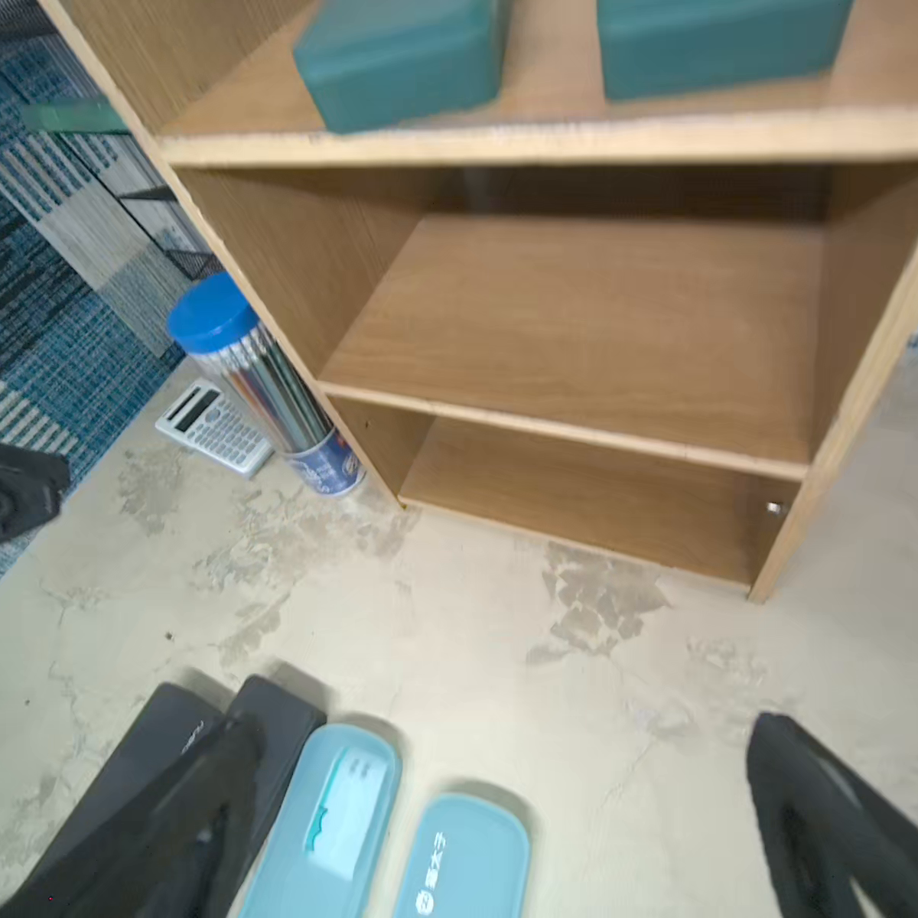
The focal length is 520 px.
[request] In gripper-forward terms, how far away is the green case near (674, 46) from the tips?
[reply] I'd say 124 mm.
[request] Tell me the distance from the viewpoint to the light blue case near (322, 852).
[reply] Depth: 340 mm.
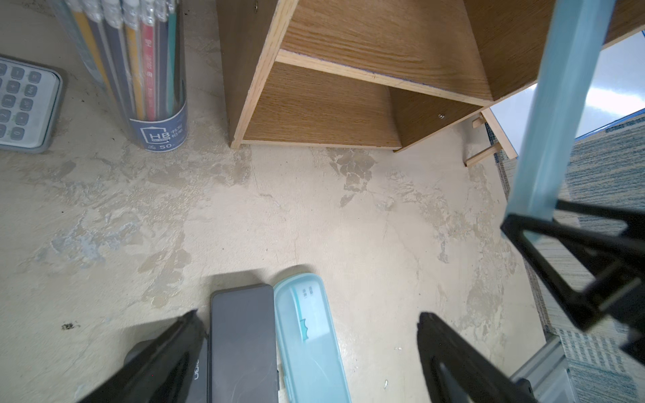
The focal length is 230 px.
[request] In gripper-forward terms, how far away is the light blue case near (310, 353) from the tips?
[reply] I'd say 102 mm.
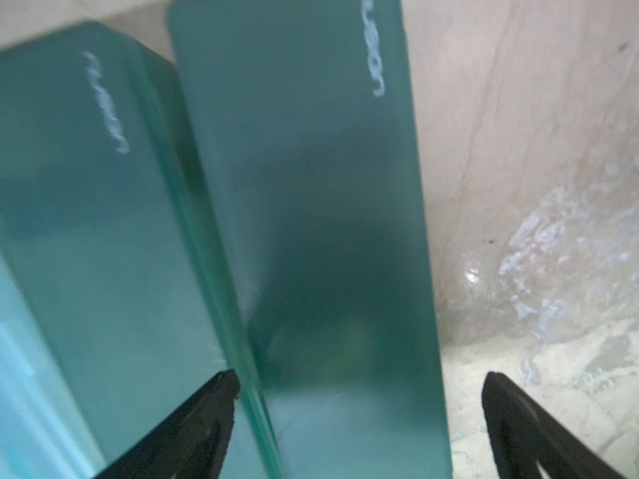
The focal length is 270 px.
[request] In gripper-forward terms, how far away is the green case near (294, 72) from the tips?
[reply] I'd say 28 mm.
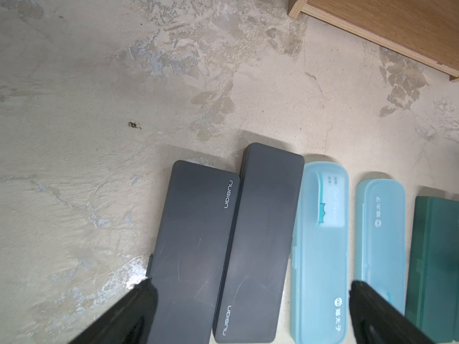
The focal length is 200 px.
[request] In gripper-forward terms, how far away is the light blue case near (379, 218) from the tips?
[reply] I'd say 158 mm.
